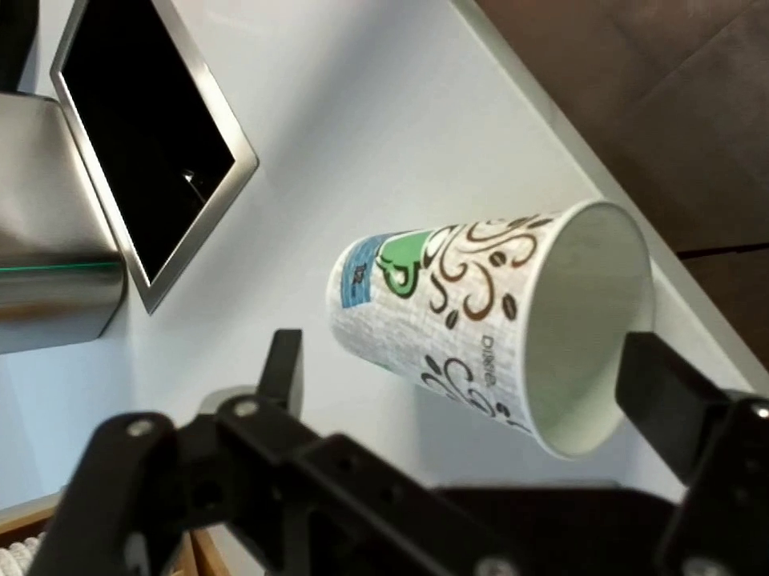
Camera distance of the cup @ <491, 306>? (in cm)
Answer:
about 18.3 cm
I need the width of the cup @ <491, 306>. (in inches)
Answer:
about 2.8 in
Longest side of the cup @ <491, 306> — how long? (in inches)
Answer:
about 4.3 in
